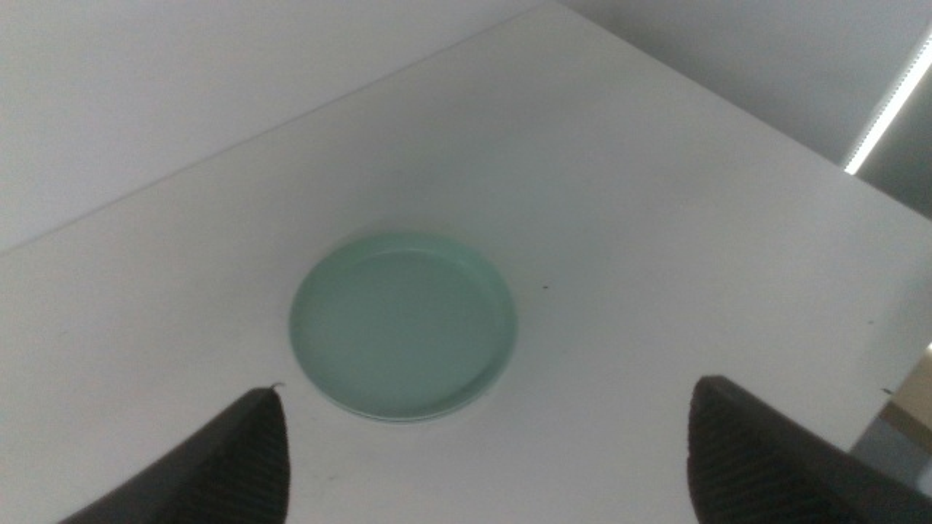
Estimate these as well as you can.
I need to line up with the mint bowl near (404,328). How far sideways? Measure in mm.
Left 56 millimeters.
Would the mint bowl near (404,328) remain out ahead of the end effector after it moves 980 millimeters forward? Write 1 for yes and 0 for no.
0
